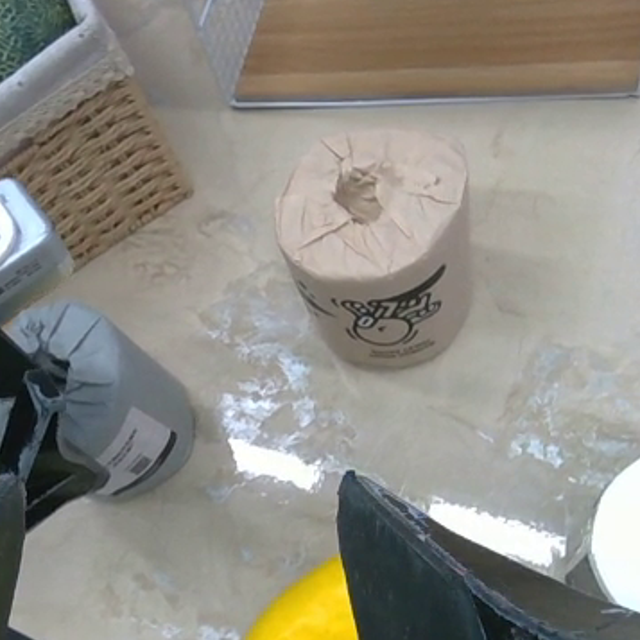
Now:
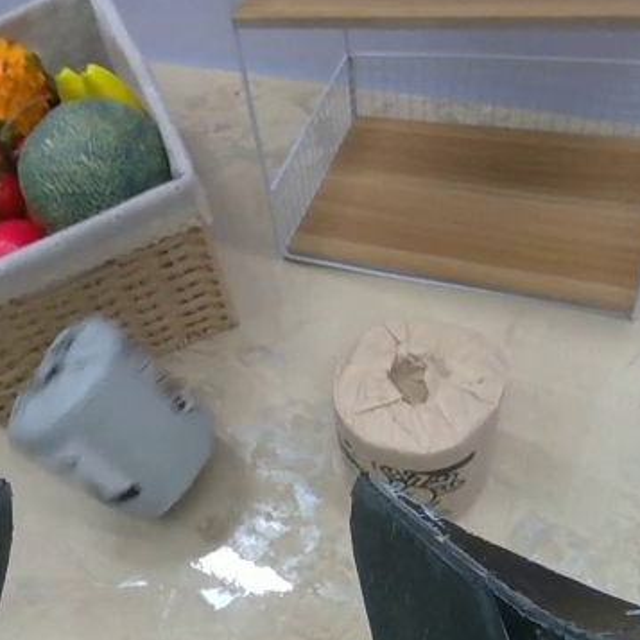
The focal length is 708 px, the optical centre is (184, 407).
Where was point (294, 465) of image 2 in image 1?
[276, 335]
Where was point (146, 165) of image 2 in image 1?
[43, 18]
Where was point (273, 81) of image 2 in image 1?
out of view
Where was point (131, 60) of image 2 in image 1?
out of view
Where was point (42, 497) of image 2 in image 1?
hidden
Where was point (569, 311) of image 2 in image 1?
[562, 102]
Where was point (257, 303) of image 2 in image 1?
[209, 165]
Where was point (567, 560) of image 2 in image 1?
[592, 384]
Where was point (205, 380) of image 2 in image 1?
[165, 262]
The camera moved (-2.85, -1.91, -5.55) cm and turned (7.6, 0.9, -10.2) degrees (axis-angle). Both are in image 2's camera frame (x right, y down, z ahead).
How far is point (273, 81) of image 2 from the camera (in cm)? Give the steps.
Same point in image 1: out of view, so can't triangulate
Depth ≈ 81.9 cm
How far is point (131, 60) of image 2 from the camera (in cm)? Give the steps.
Same point in image 1: out of view, so can't triangulate
Depth ≈ 59.5 cm
